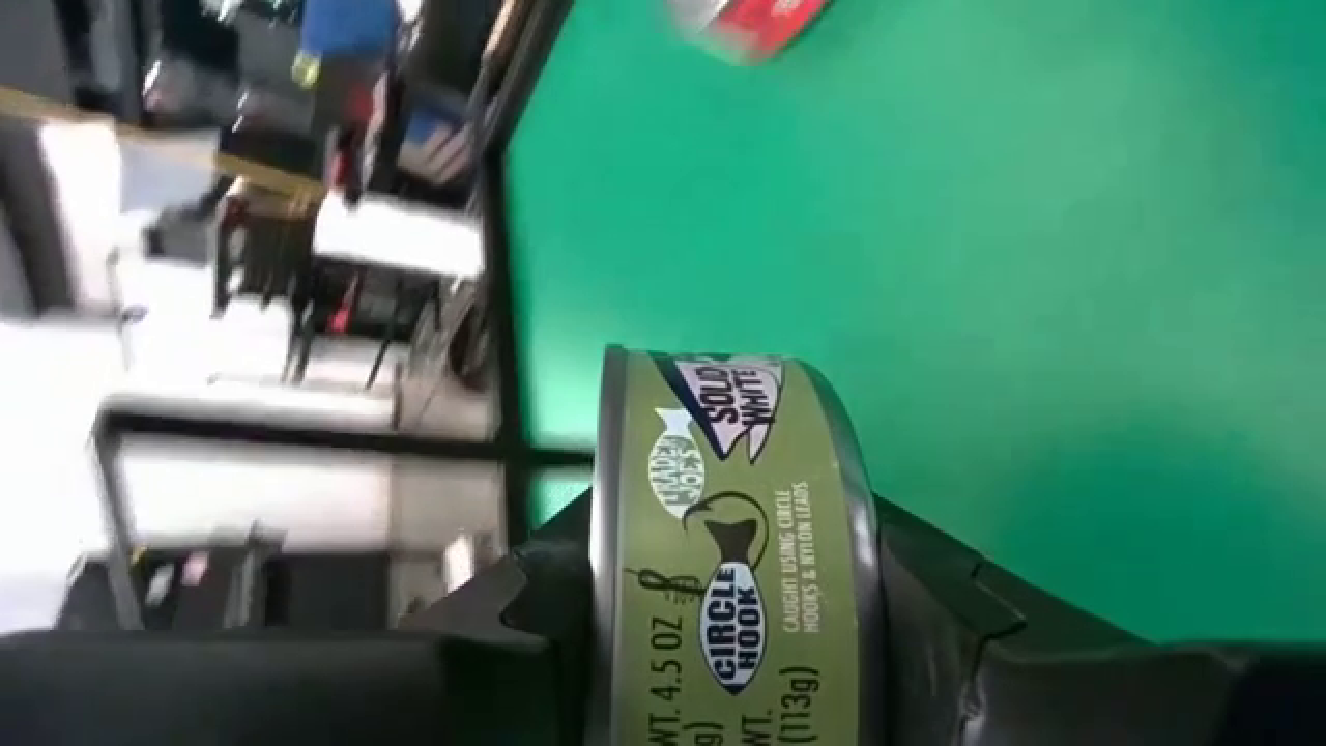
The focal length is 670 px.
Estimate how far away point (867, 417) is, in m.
0.190
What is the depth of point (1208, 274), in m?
0.122
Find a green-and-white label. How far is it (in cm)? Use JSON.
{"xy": [734, 664], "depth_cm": 6.9}
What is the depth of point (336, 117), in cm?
215.6
